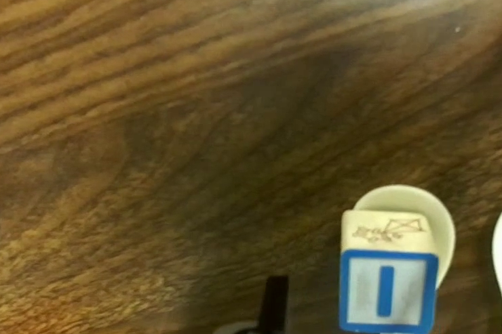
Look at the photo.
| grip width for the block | 1.1 inches |
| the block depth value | 5.8 inches |
